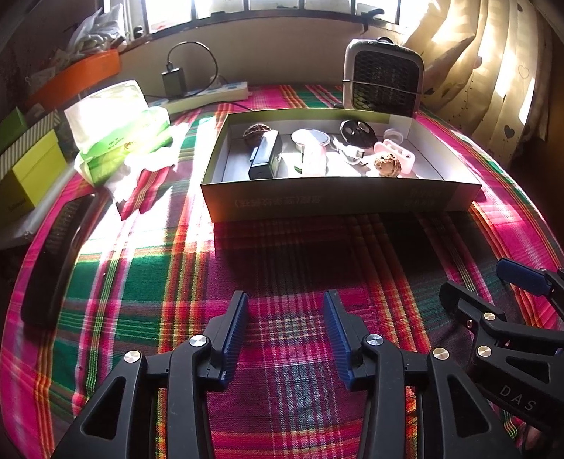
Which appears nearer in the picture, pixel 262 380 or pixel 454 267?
pixel 262 380

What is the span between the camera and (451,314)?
0.11 m

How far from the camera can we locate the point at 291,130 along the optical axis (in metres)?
0.26

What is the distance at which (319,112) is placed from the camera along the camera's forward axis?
0.24m

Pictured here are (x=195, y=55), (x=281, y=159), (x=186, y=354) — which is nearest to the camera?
(x=186, y=354)

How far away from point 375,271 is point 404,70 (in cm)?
28.1

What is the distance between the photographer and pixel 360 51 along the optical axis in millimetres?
225

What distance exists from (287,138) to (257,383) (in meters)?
0.24

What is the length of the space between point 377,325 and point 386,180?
9.5 cm

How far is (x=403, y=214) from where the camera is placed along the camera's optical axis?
6.66 inches

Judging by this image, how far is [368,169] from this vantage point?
0.21 m

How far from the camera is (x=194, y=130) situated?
29.4cm

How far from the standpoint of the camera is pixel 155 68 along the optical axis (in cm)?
42.8

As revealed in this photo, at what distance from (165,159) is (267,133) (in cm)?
11.9

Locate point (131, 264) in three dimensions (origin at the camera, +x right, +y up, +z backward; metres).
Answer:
(-0.114, -0.025, -0.144)

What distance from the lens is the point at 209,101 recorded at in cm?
38.0

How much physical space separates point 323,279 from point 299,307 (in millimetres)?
23

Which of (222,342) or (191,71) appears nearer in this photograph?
(222,342)

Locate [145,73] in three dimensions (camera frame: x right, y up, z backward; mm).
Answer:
(-375, 432, -431)

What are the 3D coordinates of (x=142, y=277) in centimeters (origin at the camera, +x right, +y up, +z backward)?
(-9.9, -3.3, -13.7)

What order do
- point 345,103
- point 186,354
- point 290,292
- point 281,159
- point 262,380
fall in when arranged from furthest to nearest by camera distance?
1. point 345,103
2. point 281,159
3. point 290,292
4. point 262,380
5. point 186,354

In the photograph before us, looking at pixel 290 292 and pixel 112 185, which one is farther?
pixel 112 185

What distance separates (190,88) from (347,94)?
1.458 feet
